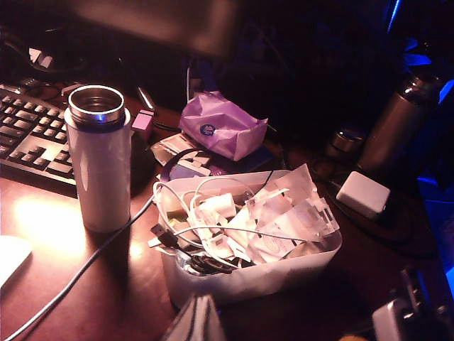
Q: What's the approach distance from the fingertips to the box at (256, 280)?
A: 21.3 centimeters.
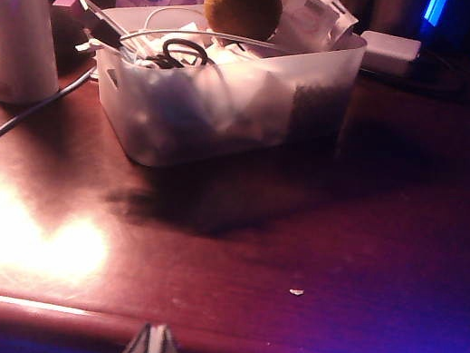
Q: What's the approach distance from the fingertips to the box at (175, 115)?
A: 22.6 centimeters.
